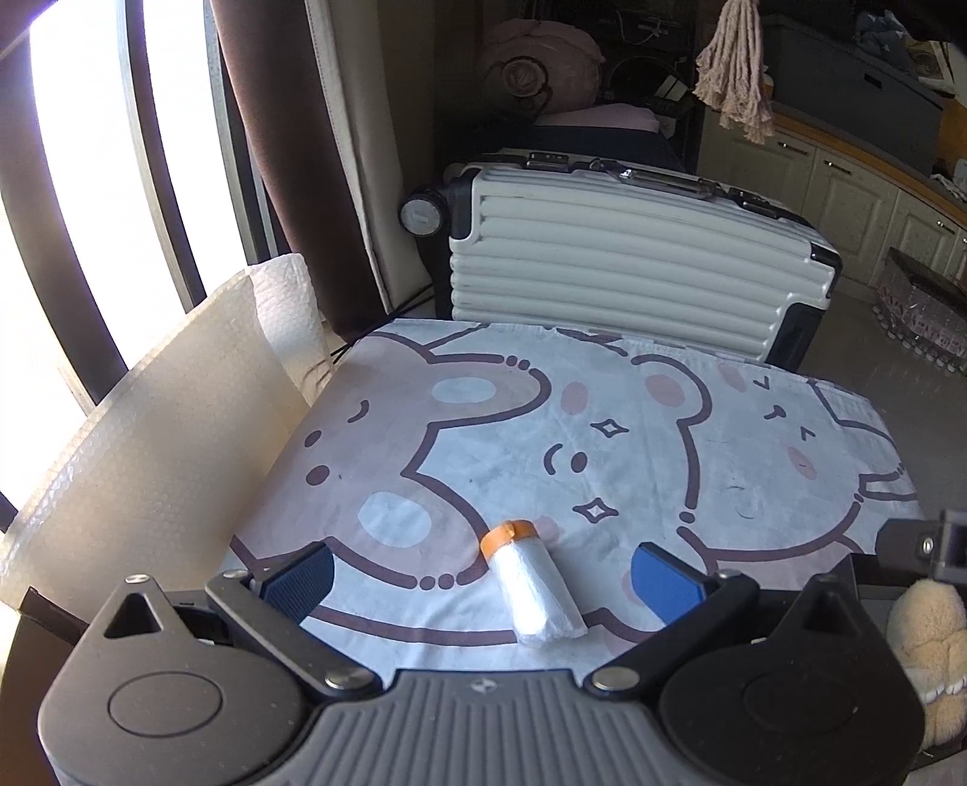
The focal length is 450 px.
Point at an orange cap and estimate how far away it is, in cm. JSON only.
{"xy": [510, 536], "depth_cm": 30.3}
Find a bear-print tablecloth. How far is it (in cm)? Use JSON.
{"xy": [604, 436], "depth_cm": 42.1}
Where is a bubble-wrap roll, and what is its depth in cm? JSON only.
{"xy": [152, 460], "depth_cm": 30.6}
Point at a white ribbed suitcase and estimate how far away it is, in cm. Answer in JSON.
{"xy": [628, 266], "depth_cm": 46.5}
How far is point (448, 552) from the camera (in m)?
0.343
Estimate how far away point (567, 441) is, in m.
0.418
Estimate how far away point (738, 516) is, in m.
0.355
